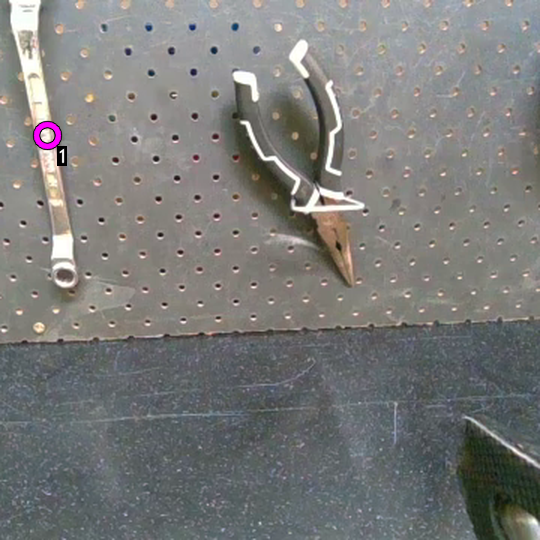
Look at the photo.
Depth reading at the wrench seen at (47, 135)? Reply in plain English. Depth: 296mm.
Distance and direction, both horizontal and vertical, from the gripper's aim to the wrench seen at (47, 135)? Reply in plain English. 115mm left and 16mm up, then it's aligned.
